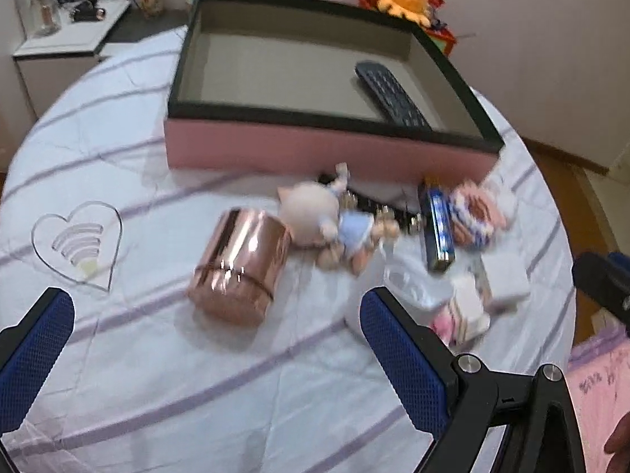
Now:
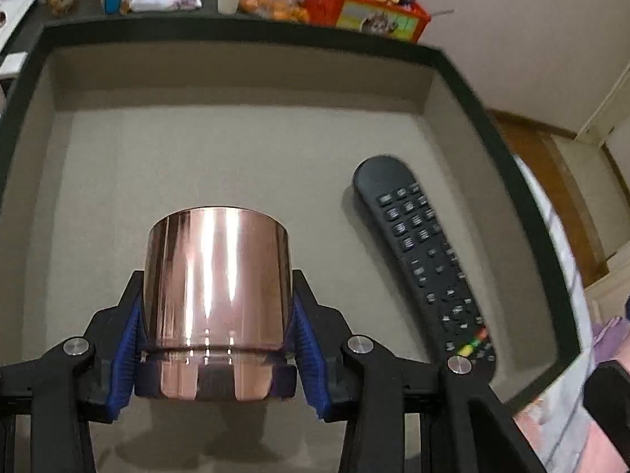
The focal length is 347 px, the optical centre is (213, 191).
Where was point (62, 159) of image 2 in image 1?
[207, 49]
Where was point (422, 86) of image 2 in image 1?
[406, 44]
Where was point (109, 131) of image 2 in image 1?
[230, 42]
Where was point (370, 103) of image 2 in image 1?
[372, 50]
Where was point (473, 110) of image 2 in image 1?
[429, 47]
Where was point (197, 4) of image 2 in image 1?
hidden
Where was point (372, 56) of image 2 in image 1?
[371, 22]
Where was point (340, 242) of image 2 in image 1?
[348, 93]
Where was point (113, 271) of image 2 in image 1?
[236, 85]
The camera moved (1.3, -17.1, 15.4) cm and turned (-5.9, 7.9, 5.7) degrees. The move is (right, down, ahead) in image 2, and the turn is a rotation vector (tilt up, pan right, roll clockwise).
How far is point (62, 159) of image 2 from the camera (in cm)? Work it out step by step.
Same point in image 1: (207, 49)
Lens distortion: too large to triangulate
Depth by eye ≈ 18.4 cm
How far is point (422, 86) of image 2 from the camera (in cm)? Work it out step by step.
Same point in image 1: (406, 44)
Lens distortion: too large to triangulate
Depth by eye ≈ 22.5 cm
